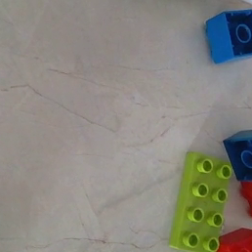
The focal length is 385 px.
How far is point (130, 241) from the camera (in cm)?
23.8
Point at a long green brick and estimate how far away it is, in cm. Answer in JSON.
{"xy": [203, 203], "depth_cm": 25.0}
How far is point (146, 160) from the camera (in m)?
0.248
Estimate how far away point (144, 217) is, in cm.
24.3
